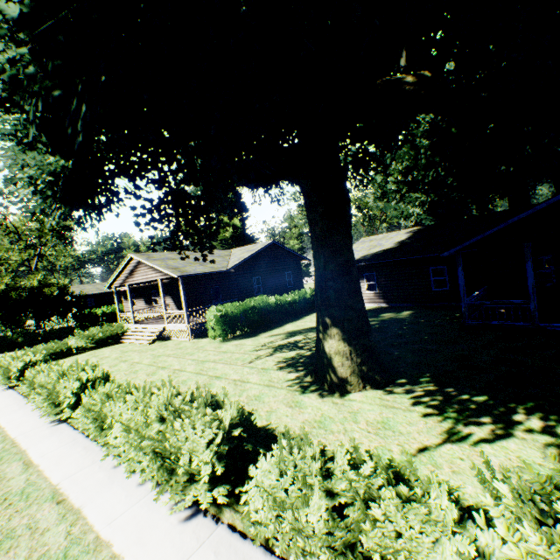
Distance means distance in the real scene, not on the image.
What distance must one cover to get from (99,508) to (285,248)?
24.3 m

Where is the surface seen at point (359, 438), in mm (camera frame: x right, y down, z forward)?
(1758, 3525, 6215)

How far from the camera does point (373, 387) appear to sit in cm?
838

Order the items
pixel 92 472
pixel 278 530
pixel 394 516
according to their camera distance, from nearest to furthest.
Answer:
pixel 394 516
pixel 278 530
pixel 92 472

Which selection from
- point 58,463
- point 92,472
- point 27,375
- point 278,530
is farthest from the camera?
point 27,375

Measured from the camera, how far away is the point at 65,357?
1952 cm

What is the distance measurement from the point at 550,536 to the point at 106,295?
71.1 metres

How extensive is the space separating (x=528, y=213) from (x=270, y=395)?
1207cm

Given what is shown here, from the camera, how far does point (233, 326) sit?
1777 centimetres

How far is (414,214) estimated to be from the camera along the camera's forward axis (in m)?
58.9

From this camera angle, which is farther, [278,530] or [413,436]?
[413,436]

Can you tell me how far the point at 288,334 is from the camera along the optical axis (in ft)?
55.4

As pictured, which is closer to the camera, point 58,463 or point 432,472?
point 432,472

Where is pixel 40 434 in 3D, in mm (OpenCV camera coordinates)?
(-7145, 4611, 8359)

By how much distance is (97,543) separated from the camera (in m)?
4.40

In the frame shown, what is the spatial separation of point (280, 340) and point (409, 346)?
6.73 metres

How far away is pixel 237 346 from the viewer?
15891 mm

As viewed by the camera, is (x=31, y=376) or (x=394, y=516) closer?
(x=394, y=516)

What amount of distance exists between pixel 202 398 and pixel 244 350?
8.90 metres

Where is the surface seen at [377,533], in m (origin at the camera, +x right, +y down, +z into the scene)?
(1.14, 2.95, 3.26)

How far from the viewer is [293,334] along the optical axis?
16.7 metres

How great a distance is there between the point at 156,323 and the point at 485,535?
23457mm

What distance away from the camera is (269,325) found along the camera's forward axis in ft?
68.0
